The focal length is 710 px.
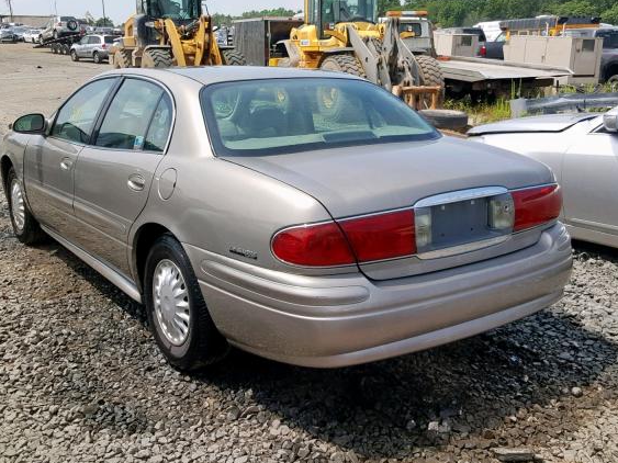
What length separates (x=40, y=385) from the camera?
11.8ft

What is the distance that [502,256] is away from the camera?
333 cm

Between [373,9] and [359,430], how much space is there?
42.6 ft

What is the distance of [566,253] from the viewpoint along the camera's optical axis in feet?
11.8

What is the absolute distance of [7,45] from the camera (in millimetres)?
58084

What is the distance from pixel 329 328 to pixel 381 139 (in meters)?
1.31

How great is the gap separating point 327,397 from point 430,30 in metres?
14.2

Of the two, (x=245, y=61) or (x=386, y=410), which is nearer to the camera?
(x=386, y=410)

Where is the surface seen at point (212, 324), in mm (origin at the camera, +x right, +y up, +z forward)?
(-464, -446, 3403)

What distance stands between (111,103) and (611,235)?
12.0 feet

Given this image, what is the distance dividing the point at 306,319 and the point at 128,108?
2106 mm

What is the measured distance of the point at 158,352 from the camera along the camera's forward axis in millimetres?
3966

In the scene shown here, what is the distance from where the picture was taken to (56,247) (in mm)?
5921

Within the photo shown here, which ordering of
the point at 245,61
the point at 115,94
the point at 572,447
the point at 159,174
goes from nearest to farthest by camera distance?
the point at 572,447
the point at 159,174
the point at 115,94
the point at 245,61

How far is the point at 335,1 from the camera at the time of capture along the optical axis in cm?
1453

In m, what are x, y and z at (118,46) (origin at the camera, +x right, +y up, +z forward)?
(-5.54, 5.36, 20.50)

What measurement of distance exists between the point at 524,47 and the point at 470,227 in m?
17.6

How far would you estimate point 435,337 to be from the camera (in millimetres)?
3073

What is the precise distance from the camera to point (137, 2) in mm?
18598

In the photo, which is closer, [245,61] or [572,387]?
[572,387]

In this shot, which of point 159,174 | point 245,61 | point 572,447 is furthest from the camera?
point 245,61

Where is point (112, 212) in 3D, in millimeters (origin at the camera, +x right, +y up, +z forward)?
(-1116, 109, 4014)

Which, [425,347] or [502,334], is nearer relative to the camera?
[425,347]
